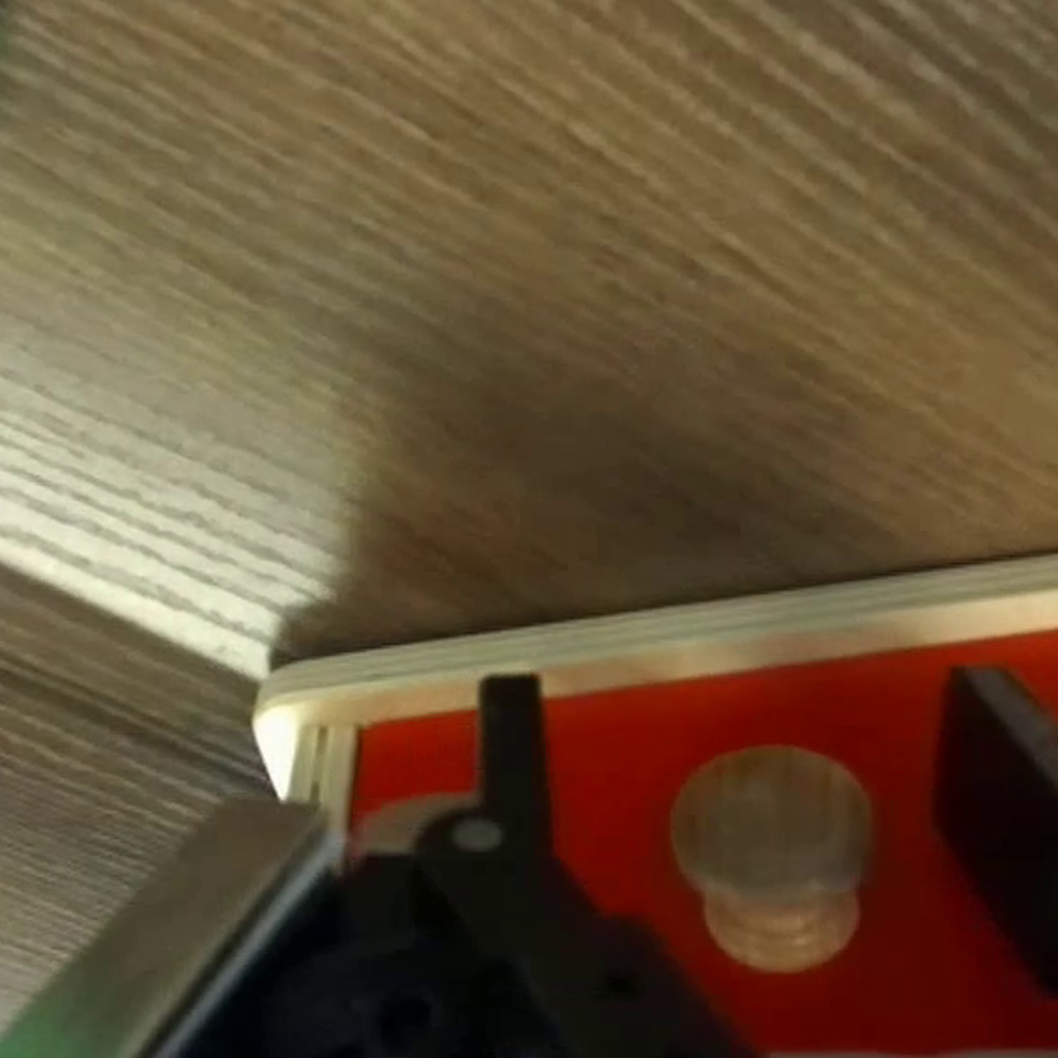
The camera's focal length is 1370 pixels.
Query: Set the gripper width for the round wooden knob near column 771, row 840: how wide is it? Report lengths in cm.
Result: 2.5 cm
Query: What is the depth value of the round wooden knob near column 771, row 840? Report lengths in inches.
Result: 6.9 in
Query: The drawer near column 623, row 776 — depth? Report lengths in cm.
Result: 19.3 cm
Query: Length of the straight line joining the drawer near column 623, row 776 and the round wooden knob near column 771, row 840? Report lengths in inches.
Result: 1.0 in
